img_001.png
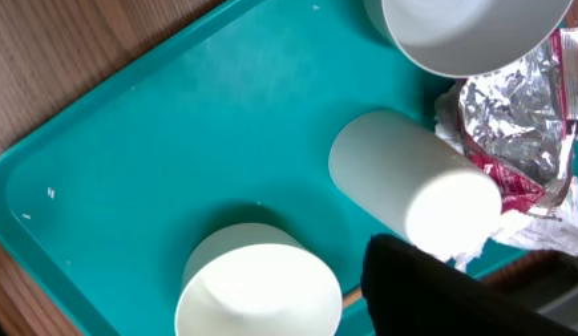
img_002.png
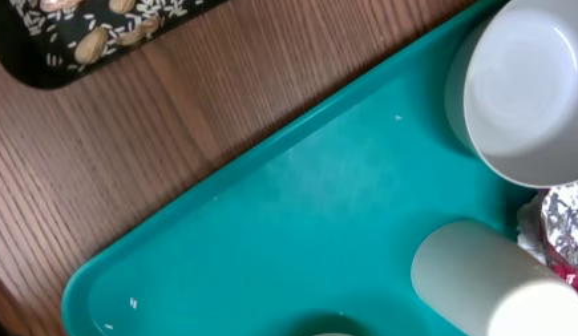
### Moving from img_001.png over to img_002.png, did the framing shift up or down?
up

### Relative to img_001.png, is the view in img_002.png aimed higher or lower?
higher

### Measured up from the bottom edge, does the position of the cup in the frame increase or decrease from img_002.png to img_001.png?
increase

